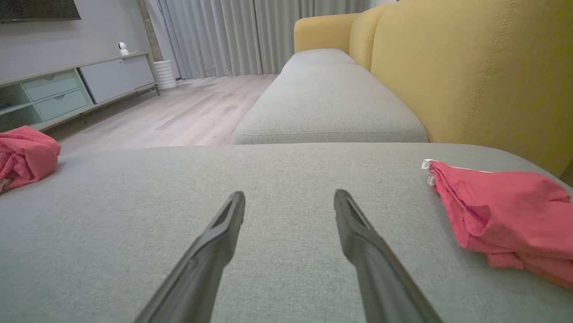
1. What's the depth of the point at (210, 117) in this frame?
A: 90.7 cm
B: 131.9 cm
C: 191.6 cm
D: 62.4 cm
C
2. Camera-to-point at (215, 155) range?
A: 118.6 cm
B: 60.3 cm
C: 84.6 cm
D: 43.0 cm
D
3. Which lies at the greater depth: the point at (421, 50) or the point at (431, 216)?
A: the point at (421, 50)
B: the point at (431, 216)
A
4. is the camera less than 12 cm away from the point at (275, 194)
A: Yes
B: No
B
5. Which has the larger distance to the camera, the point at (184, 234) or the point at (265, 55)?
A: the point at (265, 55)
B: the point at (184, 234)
A
